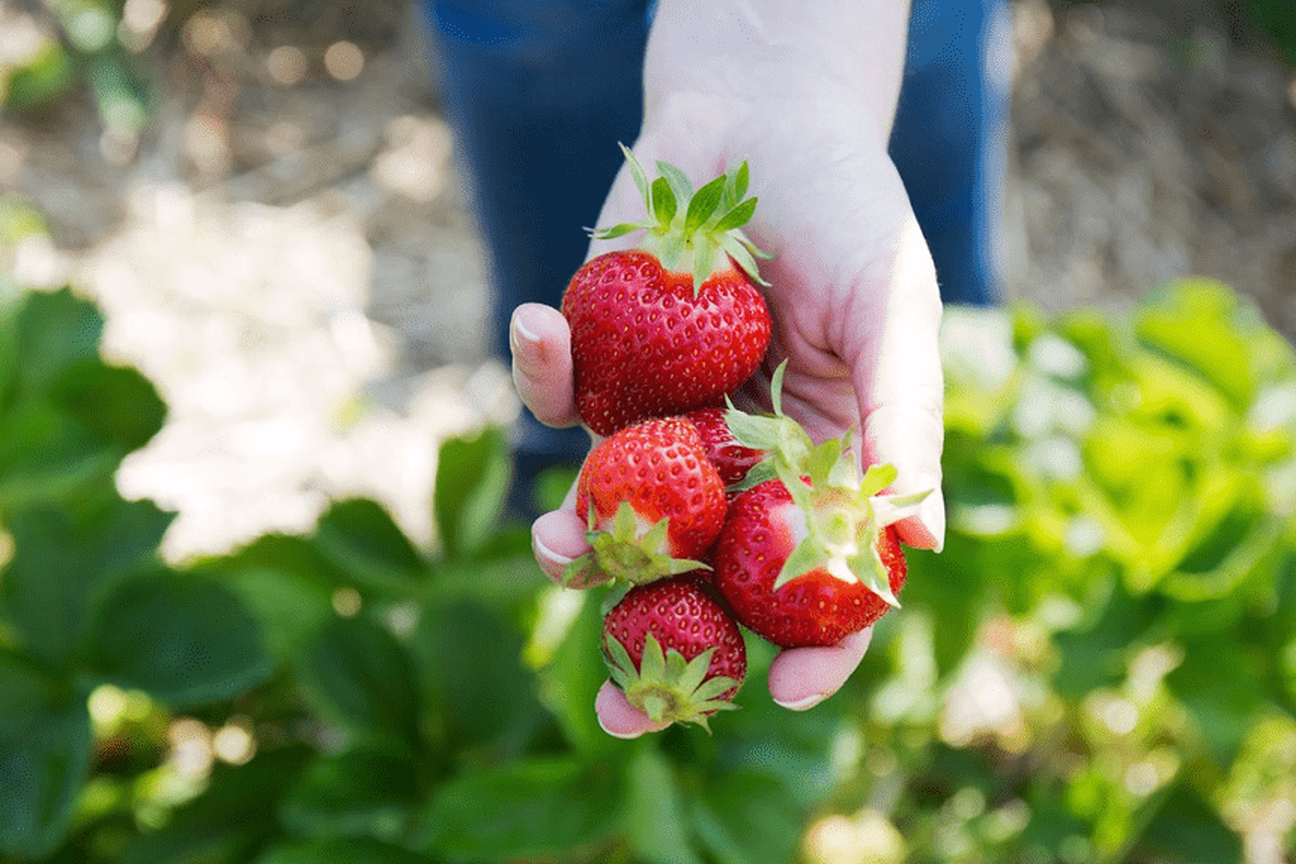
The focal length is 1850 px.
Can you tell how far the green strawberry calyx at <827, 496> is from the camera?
The green strawberry calyx at <827, 496> appears at a camera distance of 34.7 cm.
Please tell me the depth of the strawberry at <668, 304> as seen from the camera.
The strawberry at <668, 304> appears at a camera distance of 37.8 cm.
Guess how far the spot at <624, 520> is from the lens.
The distance between the lens and the spot at <624, 520> is 34.8 cm.
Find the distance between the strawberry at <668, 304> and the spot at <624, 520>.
The real-world distance between the strawberry at <668, 304> and the spot at <624, 520> is approximately 5.3 cm.
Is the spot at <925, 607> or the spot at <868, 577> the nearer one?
Comparing the spot at <925, 607> with the spot at <868, 577>, the nearer to the camera is the spot at <868, 577>.
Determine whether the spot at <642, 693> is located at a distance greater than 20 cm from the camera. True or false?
true
